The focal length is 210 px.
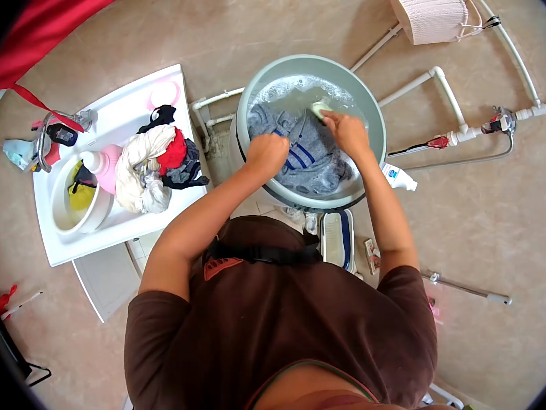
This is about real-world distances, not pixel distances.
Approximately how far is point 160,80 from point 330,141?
56.8cm

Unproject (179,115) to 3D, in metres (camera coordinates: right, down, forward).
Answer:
(-0.298, -0.272, 0.565)

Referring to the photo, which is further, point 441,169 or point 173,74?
point 441,169

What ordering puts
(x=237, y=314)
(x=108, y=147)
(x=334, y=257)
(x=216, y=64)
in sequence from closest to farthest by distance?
(x=237, y=314) < (x=108, y=147) < (x=216, y=64) < (x=334, y=257)

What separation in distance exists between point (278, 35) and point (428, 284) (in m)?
1.271

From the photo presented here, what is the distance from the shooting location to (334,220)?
1534 mm

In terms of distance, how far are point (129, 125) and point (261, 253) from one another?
2.050 feet

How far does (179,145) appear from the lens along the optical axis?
0.521 meters

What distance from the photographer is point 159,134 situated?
0.489 meters

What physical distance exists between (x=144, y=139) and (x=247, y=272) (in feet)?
1.441

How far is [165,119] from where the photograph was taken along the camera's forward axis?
531 millimetres

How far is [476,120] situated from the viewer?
0.392 metres

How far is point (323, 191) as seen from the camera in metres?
0.547

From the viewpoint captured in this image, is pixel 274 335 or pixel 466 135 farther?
pixel 466 135

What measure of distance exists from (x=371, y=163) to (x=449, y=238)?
667 mm

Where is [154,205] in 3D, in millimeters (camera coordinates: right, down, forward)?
(-321, 5, 500)

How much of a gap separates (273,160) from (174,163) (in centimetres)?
31.6

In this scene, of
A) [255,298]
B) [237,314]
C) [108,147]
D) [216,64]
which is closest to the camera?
[237,314]

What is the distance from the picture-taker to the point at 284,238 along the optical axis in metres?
0.425

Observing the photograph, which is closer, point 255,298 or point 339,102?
point 255,298

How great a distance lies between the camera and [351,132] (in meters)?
0.393

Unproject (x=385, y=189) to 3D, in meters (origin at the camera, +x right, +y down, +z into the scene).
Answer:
(0.217, -0.029, 0.364)

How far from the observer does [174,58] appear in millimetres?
485
